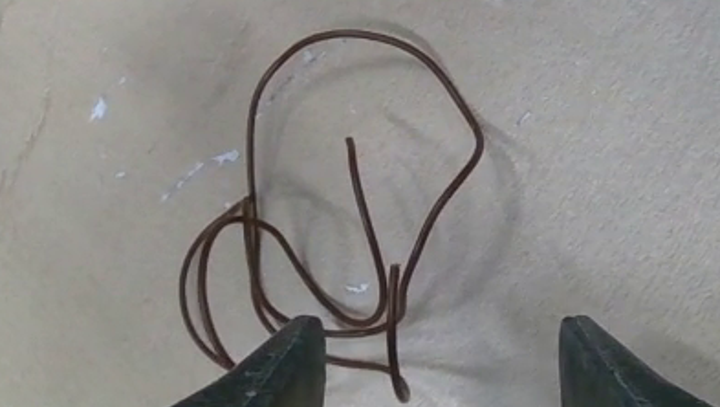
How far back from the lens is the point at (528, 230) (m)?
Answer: Approx. 0.176 meters.
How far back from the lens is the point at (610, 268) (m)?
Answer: Approx. 0.165 meters.
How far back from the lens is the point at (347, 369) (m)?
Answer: Approx. 0.199 meters.
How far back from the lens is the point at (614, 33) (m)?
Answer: Approx. 0.169 meters.
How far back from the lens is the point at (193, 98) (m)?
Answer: Approx. 0.234 meters.
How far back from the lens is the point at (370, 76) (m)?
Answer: Approx. 0.203 meters.
